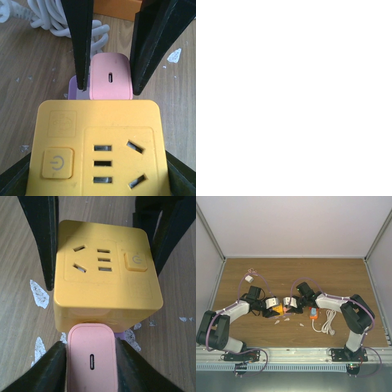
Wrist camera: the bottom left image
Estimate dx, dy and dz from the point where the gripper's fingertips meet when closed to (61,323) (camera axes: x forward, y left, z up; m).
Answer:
(0.006, 0.019, 0.014)

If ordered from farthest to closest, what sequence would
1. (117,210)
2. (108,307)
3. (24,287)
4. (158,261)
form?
(117,210), (24,287), (158,261), (108,307)

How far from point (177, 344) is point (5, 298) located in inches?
7.55

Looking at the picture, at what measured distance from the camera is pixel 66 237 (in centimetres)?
9.3

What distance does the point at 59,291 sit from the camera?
78 millimetres

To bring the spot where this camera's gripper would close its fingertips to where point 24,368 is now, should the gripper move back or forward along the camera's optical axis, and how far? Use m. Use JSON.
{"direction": "forward", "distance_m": 0.046}

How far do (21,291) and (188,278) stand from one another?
0.21m

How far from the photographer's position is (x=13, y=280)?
17.2cm

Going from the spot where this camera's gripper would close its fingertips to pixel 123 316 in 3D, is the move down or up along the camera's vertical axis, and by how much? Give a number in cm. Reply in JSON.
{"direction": "up", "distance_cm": 2.0}

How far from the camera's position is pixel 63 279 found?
0.08 metres

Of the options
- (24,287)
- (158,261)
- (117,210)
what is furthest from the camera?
(117,210)

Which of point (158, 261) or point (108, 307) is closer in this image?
point (108, 307)

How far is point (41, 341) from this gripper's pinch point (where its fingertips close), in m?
0.08

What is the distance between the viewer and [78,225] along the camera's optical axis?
99mm

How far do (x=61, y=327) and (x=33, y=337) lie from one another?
6.1 centimetres

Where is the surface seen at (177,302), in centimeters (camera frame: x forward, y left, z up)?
(19.8, -9.7, -1.0)

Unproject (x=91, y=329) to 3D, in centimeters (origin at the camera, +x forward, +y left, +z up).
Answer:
(9.2, 0.3, -2.0)

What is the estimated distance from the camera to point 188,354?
17.5 centimetres

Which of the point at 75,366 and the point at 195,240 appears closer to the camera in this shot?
the point at 75,366

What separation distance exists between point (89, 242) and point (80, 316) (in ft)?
0.14

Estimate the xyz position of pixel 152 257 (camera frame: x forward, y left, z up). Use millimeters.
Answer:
(103, -35, 23)

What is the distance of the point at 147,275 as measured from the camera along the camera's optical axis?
0.308 ft

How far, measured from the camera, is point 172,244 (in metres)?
0.10

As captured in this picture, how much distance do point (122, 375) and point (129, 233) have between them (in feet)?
0.28

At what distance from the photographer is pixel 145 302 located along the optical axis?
86 millimetres

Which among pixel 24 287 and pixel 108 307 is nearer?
pixel 108 307

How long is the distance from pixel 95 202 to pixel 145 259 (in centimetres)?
19.1
